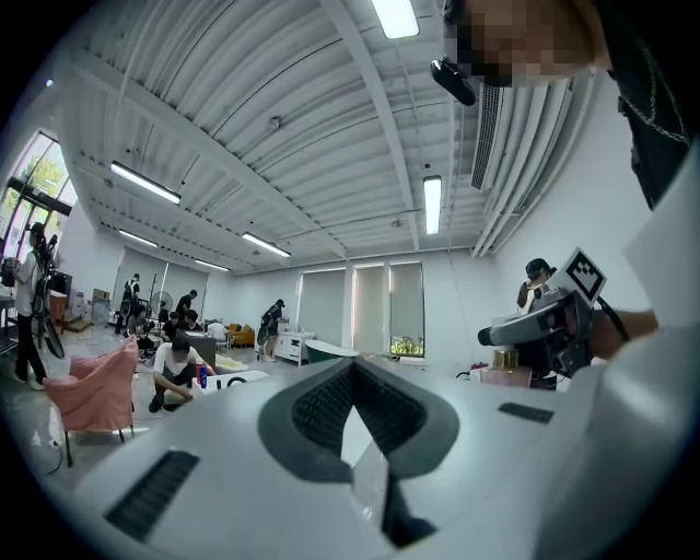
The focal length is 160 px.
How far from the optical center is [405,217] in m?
2.563

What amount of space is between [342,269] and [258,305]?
3.232 metres

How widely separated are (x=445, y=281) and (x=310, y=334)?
3.401 meters

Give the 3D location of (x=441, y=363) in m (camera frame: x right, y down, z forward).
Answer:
(1.828, 1.677, 2.883)

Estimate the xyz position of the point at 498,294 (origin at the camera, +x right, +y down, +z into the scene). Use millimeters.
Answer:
(2938, 280, 2639)

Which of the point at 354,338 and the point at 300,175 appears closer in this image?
the point at 300,175

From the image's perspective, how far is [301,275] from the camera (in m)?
4.836

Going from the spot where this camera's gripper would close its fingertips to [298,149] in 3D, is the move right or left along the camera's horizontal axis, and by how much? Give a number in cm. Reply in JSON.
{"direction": "left", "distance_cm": 56.4}

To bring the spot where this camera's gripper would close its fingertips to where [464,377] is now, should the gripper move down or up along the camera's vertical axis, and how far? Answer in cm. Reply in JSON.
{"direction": "down", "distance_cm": 171.5}

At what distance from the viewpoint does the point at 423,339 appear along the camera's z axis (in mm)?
3198

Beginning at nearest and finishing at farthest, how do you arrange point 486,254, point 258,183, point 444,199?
point 258,183 → point 444,199 → point 486,254

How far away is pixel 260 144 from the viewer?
1320 mm

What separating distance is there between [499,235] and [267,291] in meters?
6.250

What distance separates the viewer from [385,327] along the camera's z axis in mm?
3550

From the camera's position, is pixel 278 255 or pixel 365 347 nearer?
pixel 365 347

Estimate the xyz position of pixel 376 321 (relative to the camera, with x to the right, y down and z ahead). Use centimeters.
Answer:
(59.7, 92.3, 368.1)

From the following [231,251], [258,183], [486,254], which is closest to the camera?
[258,183]

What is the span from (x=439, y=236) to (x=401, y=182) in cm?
190.3

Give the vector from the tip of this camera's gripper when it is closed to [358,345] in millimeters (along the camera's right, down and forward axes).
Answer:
(170, 1463, 3616)

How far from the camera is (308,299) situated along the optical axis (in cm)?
456.5

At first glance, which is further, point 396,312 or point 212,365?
point 396,312

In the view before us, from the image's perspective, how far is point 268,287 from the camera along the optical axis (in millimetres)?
5162

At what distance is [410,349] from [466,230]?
267.7cm

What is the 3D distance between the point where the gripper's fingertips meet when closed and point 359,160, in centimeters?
202.4

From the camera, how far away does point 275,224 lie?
292.9 centimetres

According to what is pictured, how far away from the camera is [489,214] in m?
1.906

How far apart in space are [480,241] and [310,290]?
164.01 inches
